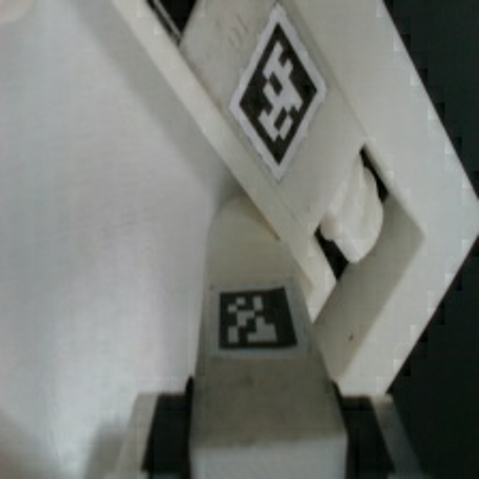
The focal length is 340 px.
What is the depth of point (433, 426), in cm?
20.2
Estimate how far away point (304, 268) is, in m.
0.13
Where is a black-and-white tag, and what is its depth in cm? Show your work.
Pixel: (276, 99)
Edges: (242, 75), (316, 109)
Apparent span = √((316 − 242)² + (109 − 75)²) = 81 px
True span ≈ 2.7 cm
Distance = focal length × true span ÷ apparent span = 340 × 2.7 ÷ 81 = 11.3 cm
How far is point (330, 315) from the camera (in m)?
0.17
